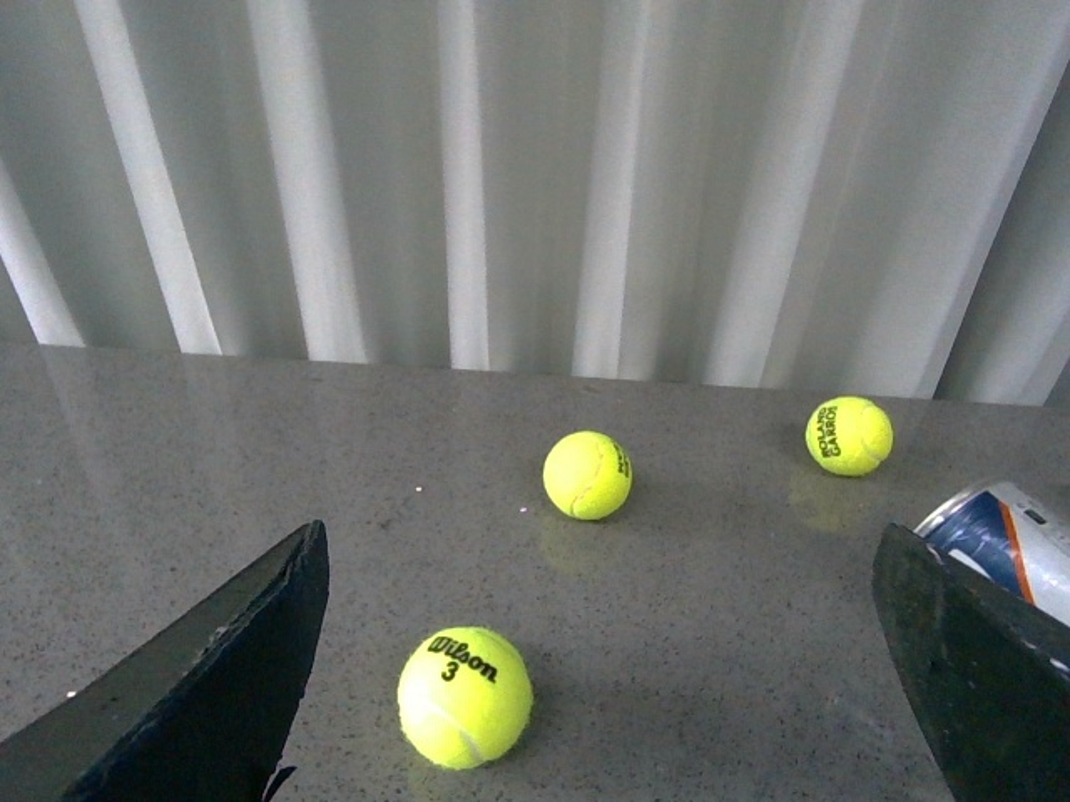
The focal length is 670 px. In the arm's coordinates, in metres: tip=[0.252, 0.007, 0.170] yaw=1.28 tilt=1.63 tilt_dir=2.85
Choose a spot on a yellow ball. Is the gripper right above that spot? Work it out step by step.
Yellow ball: pixel (465, 697)
Going straight down, the gripper lands: below the image
Error right in the image ~ -0.037 m
Error up in the image ~ 0.144 m
Image right, in the arm's axes = (cos(yaw), sin(yaw)) = (cos(1.28), sin(1.28)) = (0.287, 0.958)
Image up, in the arm's axes = (-sin(yaw), cos(yaw)) = (-0.958, 0.287)
Move = error right * image right + error up * image up = -0.037 * (0.287, 0.958) + 0.144 * (-0.958, 0.287) = (-0.149, 0.006) m
Target = tip + move = (0.252, 0.007) + (-0.149, 0.006) = (0.103, 0.013) m
Length of the move = sqrt((-0.149)**2 + 0.006**2) = 0.149 m
Lined up (within 0.02 m)? 0.149 >= 0.02, so no
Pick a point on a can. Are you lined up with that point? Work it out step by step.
Can: pixel (993, 527)
Going straight down, the gripper lands: below the image
Error right in the image ~ 0.219 m
Error up in the image ~ 0.180 m
Image right, in the arm's axes = (cos(yaw), sin(yaw)) = (cos(1.28), sin(1.28)) = (0.287, 0.958)
Image up, in the arm's axes = (-sin(yaw), cos(yaw)) = (-0.958, 0.287)
Move = error right * image right + error up * image up = 0.219 * (0.287, 0.958) + 0.180 * (-0.958, 0.287) = (-0.110, 0.261) m
Target = tip + move = (0.252, 0.007) + (-0.110, 0.261) = (0.142, 0.268) m
Length of the move = sqrt((-0.110)**2 + 0.261**2) = 0.283 m
Lined up (within 0.02 m)? 0.283 >= 0.02, so no
